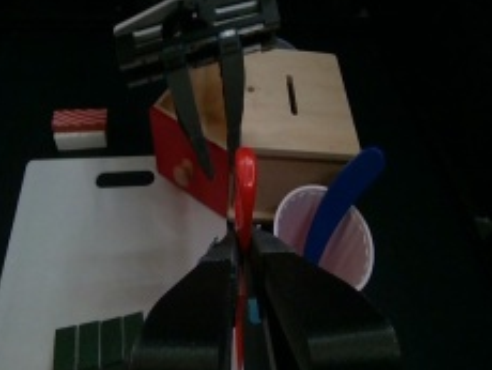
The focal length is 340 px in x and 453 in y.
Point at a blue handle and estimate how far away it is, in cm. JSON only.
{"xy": [364, 167], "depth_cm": 30.8}
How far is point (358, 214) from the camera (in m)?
0.328
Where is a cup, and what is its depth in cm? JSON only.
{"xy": [349, 253], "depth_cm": 34.2}
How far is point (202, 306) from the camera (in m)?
0.085
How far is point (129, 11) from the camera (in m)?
0.629
